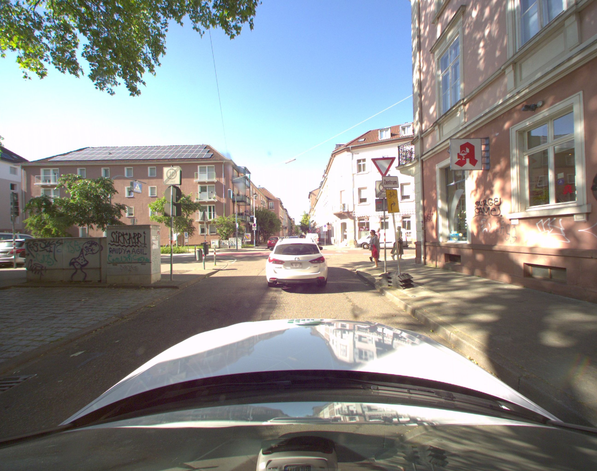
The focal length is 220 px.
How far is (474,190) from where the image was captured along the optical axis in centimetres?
635

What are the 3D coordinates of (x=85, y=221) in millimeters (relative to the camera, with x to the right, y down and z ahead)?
(-12093, -676, 12414)

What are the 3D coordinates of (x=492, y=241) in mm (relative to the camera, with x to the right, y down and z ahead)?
(4936, 177, 5820)

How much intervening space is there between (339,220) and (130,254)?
24.6 meters

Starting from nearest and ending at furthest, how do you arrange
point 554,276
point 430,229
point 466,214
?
point 554,276 → point 466,214 → point 430,229

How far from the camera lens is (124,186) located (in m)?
31.6

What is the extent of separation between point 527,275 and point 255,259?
12.0 metres

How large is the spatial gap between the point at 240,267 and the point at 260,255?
577 centimetres

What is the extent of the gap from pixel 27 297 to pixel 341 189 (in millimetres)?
26978

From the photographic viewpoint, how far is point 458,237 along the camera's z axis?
25.0 feet

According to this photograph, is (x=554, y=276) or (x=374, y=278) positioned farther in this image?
(x=374, y=278)

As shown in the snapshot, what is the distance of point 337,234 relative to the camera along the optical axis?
1256 inches

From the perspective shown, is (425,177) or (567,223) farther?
(425,177)

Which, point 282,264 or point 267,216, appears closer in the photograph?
point 282,264

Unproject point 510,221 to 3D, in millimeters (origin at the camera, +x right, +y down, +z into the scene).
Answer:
(4896, -297, 5265)

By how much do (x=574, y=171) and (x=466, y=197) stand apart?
2627mm

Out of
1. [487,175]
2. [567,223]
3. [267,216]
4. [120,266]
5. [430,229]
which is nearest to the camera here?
[567,223]

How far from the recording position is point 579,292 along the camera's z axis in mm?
3923

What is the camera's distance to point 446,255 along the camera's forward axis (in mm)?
7698

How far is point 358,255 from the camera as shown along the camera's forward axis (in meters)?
15.5

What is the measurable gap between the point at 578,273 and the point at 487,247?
6.44 ft

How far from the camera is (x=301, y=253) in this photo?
234 inches

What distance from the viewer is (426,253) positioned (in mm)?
8793
